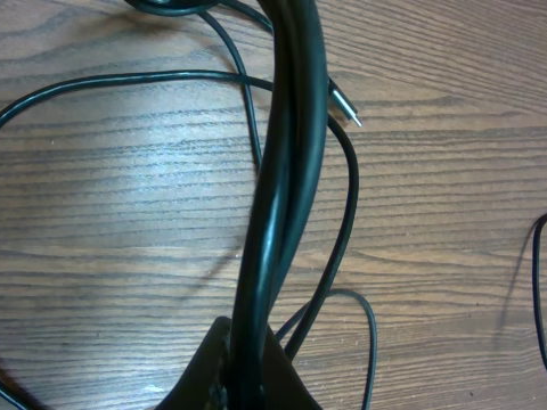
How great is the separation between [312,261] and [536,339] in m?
0.263

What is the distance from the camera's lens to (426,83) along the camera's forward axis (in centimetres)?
27.9

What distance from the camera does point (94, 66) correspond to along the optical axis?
0.597ft

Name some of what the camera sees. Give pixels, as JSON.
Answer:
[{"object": "cables", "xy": [282, 160]}]

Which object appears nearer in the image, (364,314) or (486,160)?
(364,314)

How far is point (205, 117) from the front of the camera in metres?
0.209

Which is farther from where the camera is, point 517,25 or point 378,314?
point 517,25

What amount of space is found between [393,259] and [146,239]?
0.582 feet

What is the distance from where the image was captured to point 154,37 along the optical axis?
19.4 centimetres

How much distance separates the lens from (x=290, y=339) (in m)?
0.245

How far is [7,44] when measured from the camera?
0.165 meters

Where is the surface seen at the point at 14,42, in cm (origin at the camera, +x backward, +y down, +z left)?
(-16.6, -7.7, 12.3)

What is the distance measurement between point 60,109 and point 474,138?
0.295 m

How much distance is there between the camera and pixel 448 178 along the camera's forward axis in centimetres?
29.6

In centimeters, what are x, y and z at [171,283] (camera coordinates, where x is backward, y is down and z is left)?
(-20.8, 4.5, 5.8)

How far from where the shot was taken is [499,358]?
1.121 ft

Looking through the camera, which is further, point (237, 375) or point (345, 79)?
point (345, 79)

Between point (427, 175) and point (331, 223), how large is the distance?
91 millimetres
